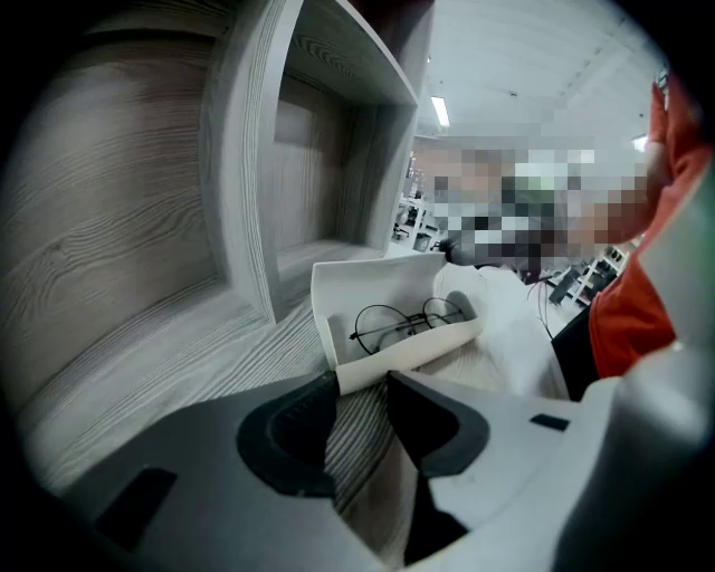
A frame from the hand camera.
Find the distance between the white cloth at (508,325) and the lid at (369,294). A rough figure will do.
21 cm
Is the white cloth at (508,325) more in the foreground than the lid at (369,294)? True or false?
false
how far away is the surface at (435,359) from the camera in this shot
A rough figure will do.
Approximately 13 cm.
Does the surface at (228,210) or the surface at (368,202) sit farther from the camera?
The surface at (368,202) is further away.
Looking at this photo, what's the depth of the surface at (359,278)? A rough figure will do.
Depth: 14 cm.
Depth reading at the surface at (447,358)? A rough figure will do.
Estimated at 13 cm.
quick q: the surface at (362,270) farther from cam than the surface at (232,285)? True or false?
false
